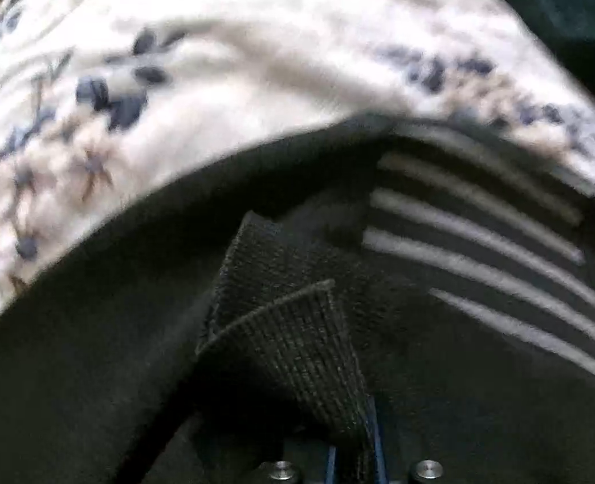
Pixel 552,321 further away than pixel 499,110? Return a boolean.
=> False
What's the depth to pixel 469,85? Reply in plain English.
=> I'd say 17.5 centimeters.
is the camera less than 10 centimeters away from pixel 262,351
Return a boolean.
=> True
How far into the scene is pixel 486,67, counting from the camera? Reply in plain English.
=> It's 18.2 centimeters away.
